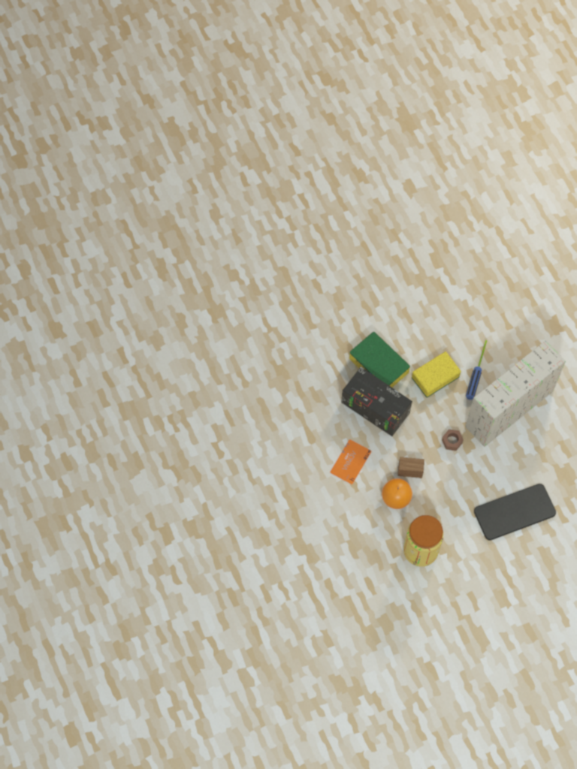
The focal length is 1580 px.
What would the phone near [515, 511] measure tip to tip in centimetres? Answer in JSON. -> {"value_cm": 16}
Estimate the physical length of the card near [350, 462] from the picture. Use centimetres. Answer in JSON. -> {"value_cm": 8}
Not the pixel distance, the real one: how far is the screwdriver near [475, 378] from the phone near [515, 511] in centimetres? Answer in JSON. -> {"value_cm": 30}
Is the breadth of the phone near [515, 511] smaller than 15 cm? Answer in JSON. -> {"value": true}
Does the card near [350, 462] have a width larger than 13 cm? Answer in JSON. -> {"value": false}
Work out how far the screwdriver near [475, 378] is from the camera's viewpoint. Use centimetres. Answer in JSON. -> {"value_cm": 334}
